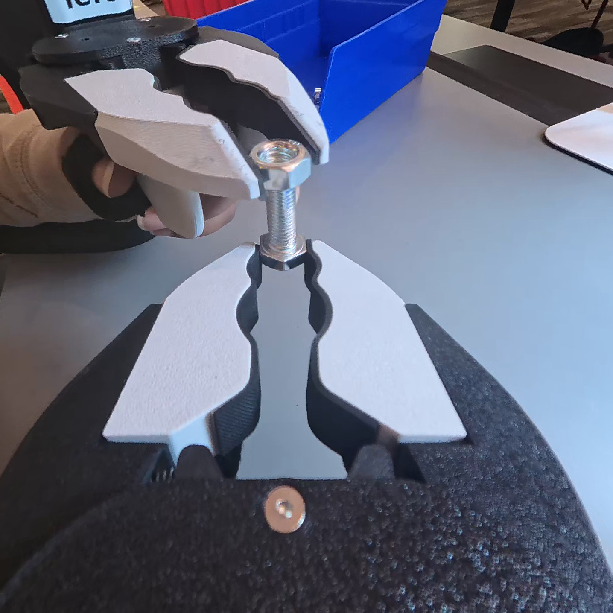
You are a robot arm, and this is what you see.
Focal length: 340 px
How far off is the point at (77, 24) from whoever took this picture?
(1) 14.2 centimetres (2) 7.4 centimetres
(1)

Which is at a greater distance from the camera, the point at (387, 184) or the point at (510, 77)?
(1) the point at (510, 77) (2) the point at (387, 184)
(1)

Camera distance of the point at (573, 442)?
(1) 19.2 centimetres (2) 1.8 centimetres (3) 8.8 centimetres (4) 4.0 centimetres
(1)

